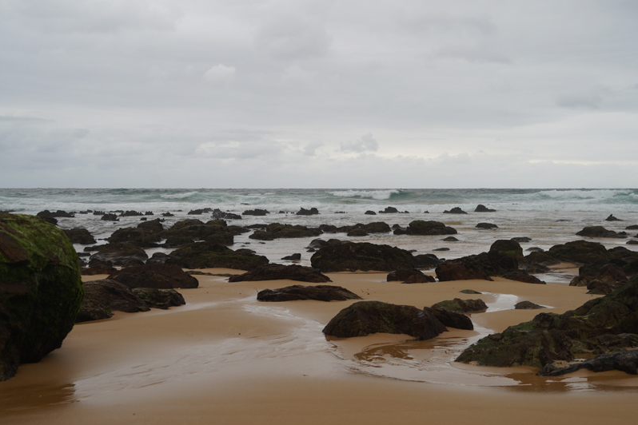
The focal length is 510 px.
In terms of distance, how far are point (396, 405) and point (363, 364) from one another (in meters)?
1.12

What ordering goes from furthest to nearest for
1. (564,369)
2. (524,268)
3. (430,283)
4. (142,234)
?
1. (142,234)
2. (524,268)
3. (430,283)
4. (564,369)

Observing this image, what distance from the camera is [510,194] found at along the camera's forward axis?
75536mm

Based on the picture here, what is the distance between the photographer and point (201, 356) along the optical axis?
4.40m

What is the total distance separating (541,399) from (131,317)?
494 cm

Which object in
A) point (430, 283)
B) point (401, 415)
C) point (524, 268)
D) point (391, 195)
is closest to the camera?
point (401, 415)

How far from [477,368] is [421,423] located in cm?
136

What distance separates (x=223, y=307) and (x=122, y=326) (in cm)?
189

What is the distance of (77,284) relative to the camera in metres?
4.24

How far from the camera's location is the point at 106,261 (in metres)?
15.7

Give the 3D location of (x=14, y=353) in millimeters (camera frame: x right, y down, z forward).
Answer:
(-2242, 1047, 3817)

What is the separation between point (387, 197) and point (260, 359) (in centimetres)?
6675

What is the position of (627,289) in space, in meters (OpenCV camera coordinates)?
(3.18, 0.80, 5.05)

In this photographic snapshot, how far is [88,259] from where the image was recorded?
1705cm

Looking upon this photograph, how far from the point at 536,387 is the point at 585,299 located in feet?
20.0

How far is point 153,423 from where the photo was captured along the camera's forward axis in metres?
2.80

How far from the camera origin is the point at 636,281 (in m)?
5.05

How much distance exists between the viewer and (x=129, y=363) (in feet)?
13.7

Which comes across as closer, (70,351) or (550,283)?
(70,351)

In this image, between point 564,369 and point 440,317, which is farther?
point 440,317

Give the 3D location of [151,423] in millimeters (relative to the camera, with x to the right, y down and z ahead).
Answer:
(-922, 1165, 2799)

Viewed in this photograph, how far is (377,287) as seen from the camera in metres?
10.0

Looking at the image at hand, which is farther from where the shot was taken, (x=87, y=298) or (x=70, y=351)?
(x=87, y=298)
